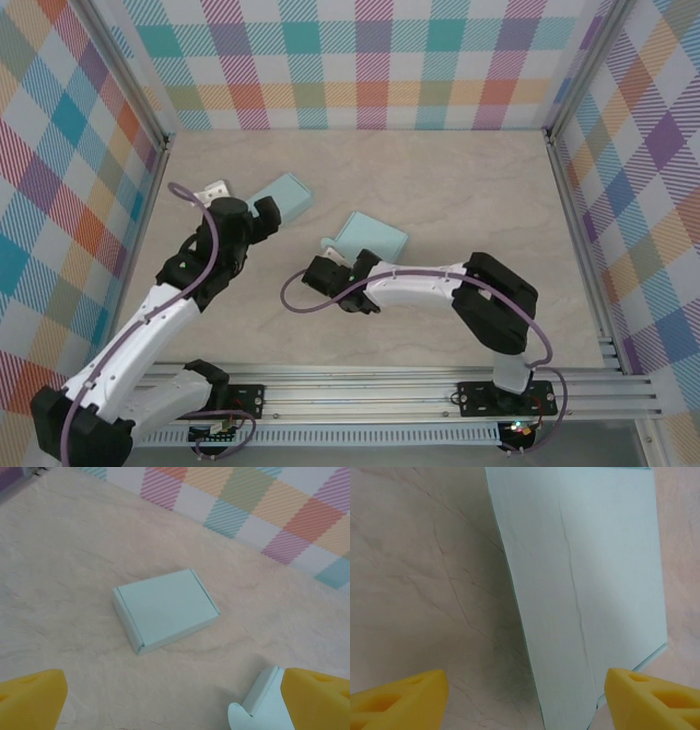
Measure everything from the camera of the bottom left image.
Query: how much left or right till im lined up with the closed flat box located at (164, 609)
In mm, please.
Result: left by 12 mm
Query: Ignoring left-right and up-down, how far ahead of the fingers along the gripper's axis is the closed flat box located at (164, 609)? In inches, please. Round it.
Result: 9 in
